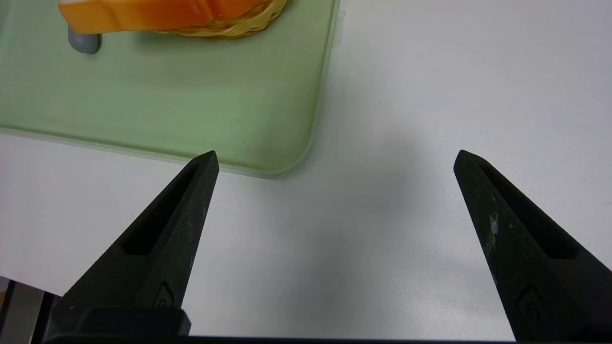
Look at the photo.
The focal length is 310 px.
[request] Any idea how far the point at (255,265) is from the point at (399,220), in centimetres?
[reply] 11.4
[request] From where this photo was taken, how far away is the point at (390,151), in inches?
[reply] 8.8
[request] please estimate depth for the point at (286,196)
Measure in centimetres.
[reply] 24.0
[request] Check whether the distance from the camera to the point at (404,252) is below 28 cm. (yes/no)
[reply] yes
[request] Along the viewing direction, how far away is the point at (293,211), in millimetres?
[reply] 237
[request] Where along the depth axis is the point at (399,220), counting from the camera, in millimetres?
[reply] 217
